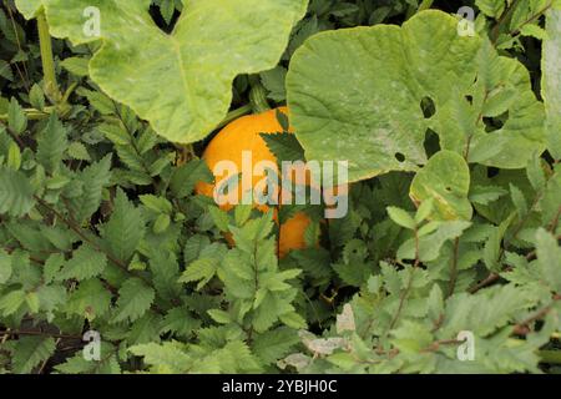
- length of the large green leaf @ (397, 87) (feet): 0.9
- the orange pumpkin width estimate (feet): 0.5
- measured depth of the large green leaf @ (397, 87) (feet): 4.3
- the leaf stem @ (47, 59) depth (from camera) (feet): 4.6
- spatial distance the large green leaf @ (397, 87) to the leaf stem @ (47, 59) (feet): 1.3
